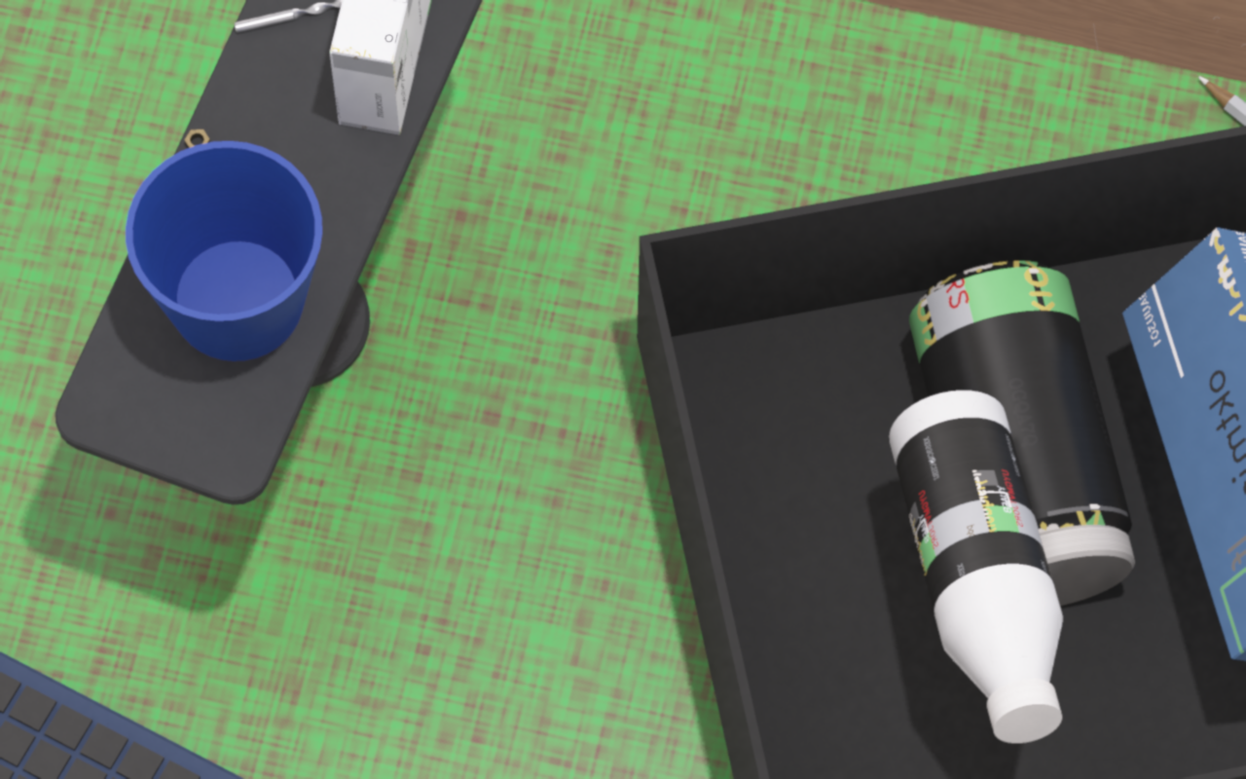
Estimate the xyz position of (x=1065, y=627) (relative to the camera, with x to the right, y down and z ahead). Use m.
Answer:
(0.206, 0.111, 1.988)

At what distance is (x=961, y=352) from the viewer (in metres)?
1.965

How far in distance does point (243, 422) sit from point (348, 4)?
0.187m

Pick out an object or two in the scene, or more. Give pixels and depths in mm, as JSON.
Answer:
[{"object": "cup", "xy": [227, 245], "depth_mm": 1888}]

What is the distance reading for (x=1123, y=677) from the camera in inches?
77.92

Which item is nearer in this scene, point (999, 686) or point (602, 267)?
point (999, 686)

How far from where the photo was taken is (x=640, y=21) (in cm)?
210.7

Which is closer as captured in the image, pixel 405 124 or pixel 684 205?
pixel 405 124

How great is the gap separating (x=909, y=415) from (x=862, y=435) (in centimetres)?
11.3

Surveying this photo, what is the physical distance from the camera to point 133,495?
201.3 cm

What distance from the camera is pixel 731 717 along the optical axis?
1.916 metres

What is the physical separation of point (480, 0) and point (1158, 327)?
1.130 ft

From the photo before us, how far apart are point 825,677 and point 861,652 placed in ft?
0.067

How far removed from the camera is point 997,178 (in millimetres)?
1945

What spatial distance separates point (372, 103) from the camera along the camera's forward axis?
1888 mm

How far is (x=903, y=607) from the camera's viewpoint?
1.991 metres

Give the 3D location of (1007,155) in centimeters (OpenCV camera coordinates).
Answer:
(18.8, -11.4, 208.2)
